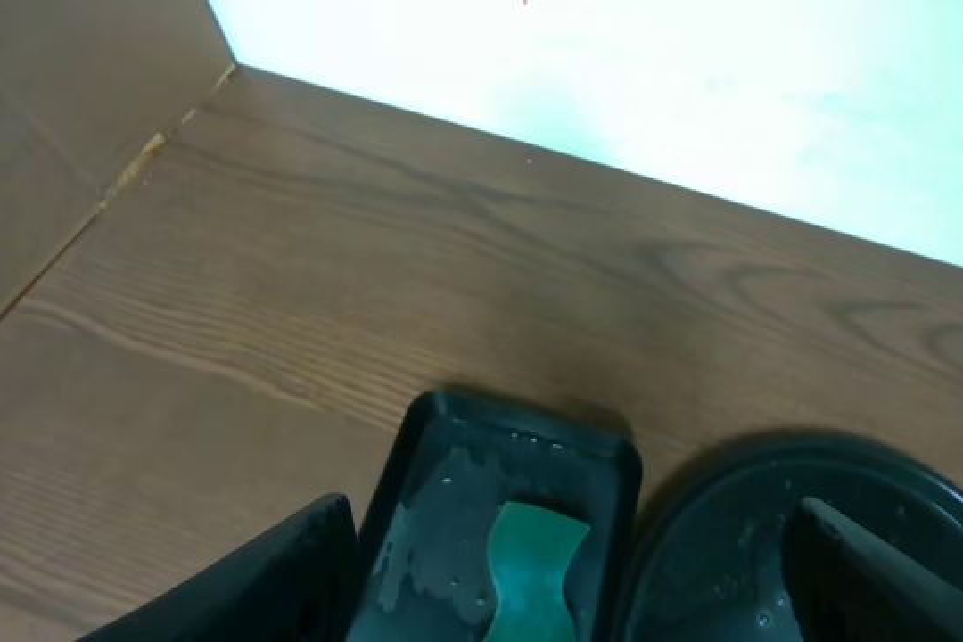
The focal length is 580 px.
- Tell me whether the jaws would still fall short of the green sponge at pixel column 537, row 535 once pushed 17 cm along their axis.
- Yes.
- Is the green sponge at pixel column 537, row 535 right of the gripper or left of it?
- Left.
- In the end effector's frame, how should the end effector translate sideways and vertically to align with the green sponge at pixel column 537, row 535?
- 2.4 cm to the left and 26.5 cm down.
